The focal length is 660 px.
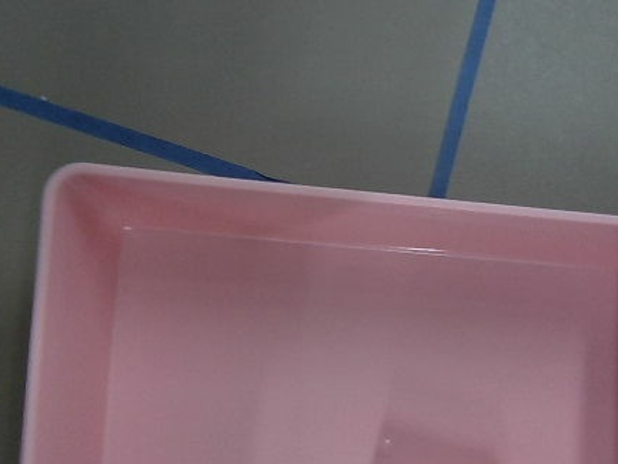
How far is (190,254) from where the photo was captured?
0.366 meters

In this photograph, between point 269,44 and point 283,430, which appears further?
point 269,44

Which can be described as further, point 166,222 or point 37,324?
point 166,222

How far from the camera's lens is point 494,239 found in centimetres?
33.2

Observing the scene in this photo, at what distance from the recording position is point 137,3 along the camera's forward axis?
386 millimetres

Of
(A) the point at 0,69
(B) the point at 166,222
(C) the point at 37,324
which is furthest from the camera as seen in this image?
(A) the point at 0,69

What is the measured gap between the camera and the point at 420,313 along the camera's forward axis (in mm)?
373

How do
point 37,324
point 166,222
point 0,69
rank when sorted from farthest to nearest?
point 0,69
point 166,222
point 37,324

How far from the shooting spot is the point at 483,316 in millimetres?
376

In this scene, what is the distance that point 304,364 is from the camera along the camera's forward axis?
0.365m

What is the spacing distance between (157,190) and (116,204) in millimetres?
37

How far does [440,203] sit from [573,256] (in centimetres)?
12.4

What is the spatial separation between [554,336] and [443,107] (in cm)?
14.8

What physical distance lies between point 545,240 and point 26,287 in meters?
0.274

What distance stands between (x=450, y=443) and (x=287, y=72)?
0.758 ft

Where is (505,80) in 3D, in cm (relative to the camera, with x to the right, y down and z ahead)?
(11.8, -9.0, 39.9)

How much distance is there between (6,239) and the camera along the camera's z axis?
363 mm

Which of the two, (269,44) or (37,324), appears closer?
(37,324)

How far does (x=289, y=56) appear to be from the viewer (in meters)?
0.389

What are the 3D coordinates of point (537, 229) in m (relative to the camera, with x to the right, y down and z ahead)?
(0.105, -0.001, 0.304)

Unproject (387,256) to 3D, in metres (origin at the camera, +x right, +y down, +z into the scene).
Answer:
(0.045, 0.014, 0.376)

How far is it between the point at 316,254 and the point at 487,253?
9.6 cm

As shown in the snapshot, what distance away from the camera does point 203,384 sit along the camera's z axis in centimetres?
35.9
